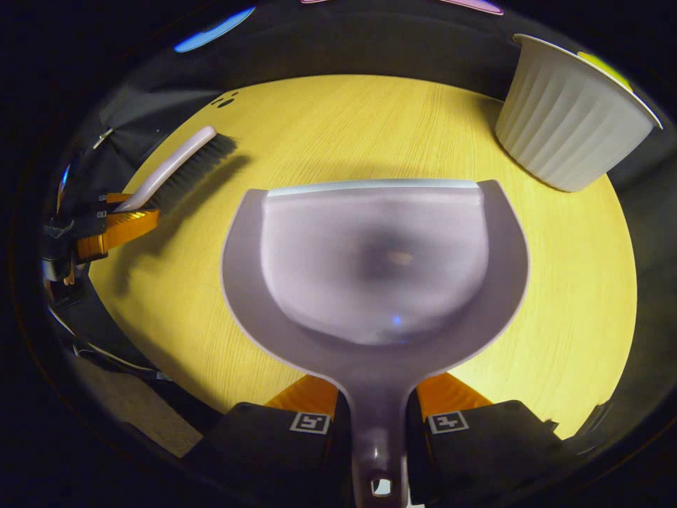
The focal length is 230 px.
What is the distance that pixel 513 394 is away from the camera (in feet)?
0.374

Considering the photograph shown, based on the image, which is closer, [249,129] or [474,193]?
[474,193]

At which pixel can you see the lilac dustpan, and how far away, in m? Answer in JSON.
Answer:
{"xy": [376, 261], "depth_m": 0.167}

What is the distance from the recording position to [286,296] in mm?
171

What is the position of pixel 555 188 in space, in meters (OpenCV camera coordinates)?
(0.263, -0.100, 0.170)

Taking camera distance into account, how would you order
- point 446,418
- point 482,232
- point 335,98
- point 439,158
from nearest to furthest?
point 446,418
point 482,232
point 439,158
point 335,98

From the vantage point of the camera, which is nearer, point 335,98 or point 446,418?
point 446,418

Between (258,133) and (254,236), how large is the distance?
0.241m

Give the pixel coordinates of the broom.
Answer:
(171, 170)

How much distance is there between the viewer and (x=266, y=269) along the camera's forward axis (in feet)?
0.590

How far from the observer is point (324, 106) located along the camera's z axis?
29.5cm

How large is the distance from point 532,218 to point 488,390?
19.9cm

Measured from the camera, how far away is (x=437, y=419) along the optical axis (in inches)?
2.23

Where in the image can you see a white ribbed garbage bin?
(570, 123)

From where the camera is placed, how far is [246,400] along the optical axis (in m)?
0.159

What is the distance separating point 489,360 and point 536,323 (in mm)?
61

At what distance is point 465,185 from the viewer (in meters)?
0.157

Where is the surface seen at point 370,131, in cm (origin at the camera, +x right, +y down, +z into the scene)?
(3.4, -17.9, 24.9)

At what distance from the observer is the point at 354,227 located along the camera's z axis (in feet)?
0.573

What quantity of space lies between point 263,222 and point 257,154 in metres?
0.157
